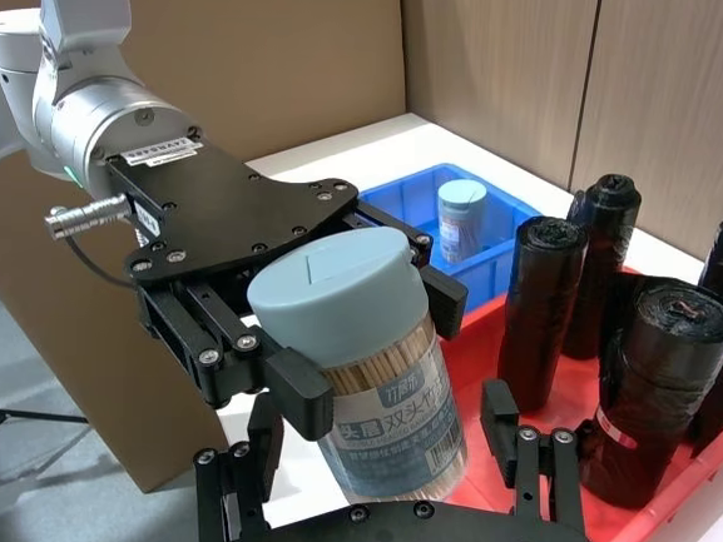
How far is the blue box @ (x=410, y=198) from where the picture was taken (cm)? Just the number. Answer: 58.5
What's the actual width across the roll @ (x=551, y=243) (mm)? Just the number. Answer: 40
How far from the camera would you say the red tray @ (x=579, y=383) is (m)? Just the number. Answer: 0.408
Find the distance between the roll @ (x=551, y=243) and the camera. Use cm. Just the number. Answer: 29.4
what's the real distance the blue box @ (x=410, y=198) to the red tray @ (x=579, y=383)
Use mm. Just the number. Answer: 279
